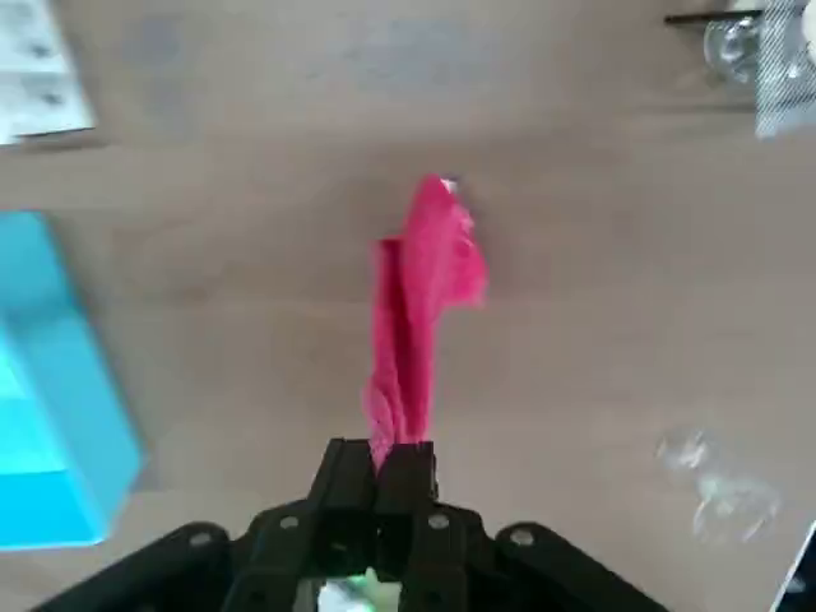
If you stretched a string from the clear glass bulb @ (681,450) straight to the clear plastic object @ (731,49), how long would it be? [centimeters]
41.5 centimetres
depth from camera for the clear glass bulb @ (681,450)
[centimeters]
56.7 centimetres
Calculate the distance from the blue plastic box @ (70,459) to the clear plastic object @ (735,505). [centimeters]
73.5 centimetres
